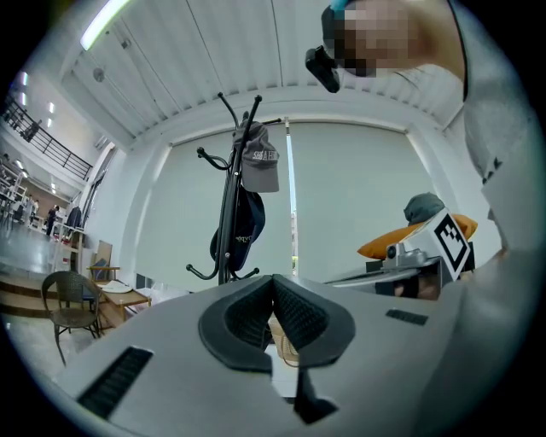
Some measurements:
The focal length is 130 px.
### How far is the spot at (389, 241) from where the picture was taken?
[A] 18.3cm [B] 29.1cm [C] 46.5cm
C

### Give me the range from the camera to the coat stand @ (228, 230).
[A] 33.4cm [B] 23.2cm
A

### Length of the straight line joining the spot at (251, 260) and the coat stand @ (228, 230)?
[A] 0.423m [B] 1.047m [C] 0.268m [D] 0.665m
D

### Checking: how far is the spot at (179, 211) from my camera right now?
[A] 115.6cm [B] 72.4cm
A

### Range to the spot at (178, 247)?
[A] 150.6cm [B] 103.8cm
B

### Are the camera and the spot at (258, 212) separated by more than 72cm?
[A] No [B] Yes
A

